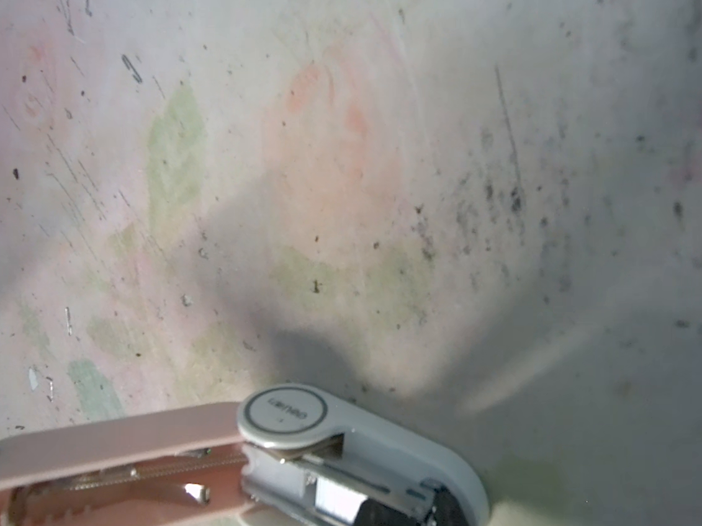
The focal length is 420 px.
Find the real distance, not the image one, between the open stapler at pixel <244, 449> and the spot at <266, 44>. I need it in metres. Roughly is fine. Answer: 0.10 metres
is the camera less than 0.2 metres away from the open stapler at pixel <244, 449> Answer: yes
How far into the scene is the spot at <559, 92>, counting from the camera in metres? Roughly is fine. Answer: 0.08 metres
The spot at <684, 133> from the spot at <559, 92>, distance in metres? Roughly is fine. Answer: 0.02 metres
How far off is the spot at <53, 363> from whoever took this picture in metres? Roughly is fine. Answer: 0.23 metres
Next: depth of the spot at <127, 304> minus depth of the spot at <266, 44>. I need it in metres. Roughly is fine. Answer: 0.06 metres
